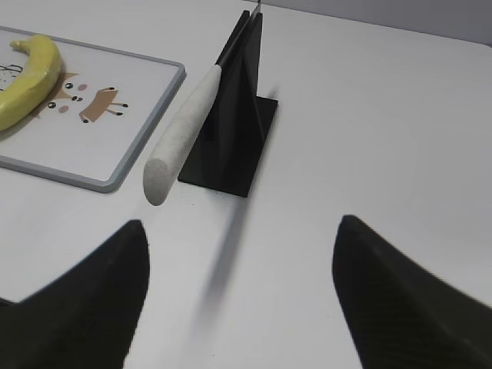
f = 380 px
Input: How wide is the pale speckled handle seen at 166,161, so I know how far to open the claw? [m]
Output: 0.020 m.
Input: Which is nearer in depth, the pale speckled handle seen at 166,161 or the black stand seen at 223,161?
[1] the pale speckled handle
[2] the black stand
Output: [1] the pale speckled handle
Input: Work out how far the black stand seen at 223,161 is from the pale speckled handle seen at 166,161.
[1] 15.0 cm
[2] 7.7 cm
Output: [1] 15.0 cm
